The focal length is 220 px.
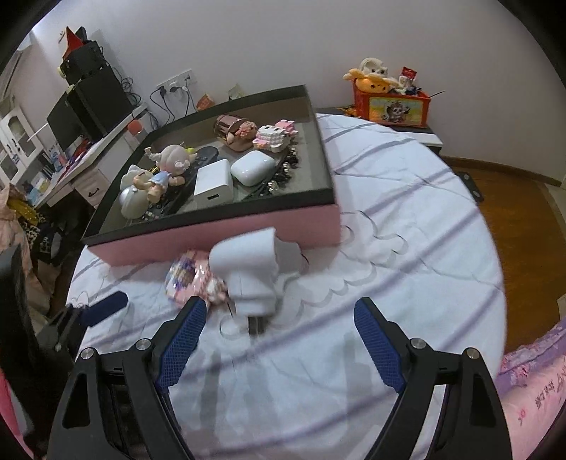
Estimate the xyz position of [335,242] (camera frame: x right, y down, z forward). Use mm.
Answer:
(45, 0, 170)

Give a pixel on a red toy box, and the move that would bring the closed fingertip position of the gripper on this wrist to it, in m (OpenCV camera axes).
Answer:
(393,103), offset (0.472, -0.614, 0.548)

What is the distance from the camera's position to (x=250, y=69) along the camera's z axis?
816mm

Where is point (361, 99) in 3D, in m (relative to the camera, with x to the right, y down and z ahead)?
(0.341, -0.591, 0.712)

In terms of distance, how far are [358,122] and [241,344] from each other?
308 millimetres

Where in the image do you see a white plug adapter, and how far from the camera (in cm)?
(251, 268), 13.3 cm

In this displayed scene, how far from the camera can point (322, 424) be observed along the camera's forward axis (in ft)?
0.331

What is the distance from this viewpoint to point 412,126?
74.5cm

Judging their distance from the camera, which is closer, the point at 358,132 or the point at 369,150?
the point at 369,150

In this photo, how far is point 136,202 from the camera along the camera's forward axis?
0.227 meters

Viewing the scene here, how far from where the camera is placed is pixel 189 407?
0.121 m

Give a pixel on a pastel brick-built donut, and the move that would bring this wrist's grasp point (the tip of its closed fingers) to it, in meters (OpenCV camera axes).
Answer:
(193, 277), offset (-0.069, -0.008, 0.034)

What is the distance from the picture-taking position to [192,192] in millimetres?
249

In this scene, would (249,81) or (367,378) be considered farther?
(249,81)

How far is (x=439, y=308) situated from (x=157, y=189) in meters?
0.288

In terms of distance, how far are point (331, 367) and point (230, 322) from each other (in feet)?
0.269

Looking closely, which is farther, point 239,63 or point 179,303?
point 239,63

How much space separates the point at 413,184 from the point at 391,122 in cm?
81.9

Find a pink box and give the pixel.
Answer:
(226, 235)

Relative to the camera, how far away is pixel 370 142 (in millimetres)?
231

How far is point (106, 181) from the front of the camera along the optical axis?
0.763 meters
